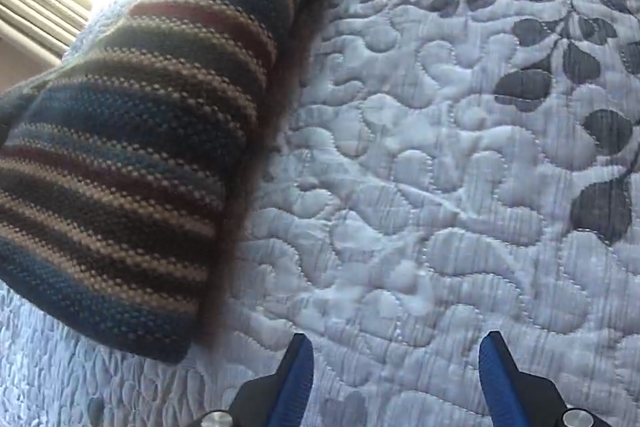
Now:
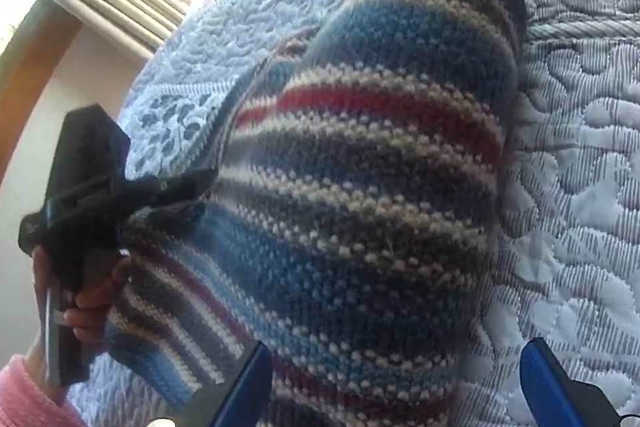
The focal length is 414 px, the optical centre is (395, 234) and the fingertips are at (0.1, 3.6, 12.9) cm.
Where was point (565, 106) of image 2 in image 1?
[311, 34]
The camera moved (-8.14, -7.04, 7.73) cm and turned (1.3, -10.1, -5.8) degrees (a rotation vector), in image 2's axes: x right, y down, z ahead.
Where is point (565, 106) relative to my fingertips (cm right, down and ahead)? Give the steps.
Match in image 1: (311, 34)
Lens distortion: too large to triangulate
Estimated depth: about 18.3 cm
Right of the camera: about 8.3 cm
Down from the camera: about -6.3 cm
Offset = (right, down, depth) - fingertips = (8.3, -6.3, 18.3) - (0.1, 3.6, 12.9) = (8.2, -9.9, 5.4) cm
Between the fingers? no
